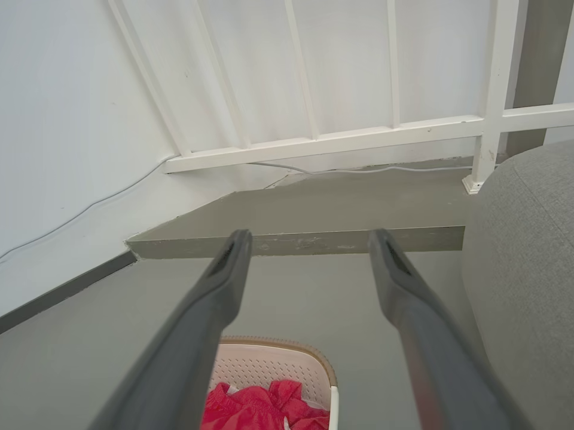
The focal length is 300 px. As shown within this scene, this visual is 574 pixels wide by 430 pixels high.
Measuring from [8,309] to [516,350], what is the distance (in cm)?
114.2

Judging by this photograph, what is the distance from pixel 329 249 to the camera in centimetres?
73.4

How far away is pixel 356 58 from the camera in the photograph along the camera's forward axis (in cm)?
80.2

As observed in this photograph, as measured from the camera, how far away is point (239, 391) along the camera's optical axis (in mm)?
469

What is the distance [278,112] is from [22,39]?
633mm

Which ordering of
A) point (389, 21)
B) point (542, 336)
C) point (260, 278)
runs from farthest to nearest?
1. point (260, 278)
2. point (389, 21)
3. point (542, 336)

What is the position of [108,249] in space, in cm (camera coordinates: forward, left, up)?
(88.8, 53.1, -10.4)

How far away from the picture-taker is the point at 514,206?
318 millimetres

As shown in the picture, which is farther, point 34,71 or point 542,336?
point 34,71

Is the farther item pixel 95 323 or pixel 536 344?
pixel 95 323

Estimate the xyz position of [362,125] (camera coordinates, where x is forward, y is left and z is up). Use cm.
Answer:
(90.6, -24.1, 28.5)

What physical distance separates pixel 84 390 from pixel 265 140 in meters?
0.805

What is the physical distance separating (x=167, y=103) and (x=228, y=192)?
1.111 ft

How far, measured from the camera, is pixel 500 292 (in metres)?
0.321

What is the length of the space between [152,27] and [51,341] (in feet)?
2.712

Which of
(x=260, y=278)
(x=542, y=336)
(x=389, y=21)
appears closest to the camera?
(x=542, y=336)

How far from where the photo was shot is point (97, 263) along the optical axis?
888mm

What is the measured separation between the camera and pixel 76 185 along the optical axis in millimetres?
775

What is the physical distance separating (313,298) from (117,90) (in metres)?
0.700

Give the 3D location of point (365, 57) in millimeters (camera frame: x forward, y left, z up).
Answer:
(794, -221, 440)

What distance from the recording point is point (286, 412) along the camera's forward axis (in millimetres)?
428

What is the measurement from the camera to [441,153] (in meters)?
0.854

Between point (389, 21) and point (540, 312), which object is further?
point (389, 21)
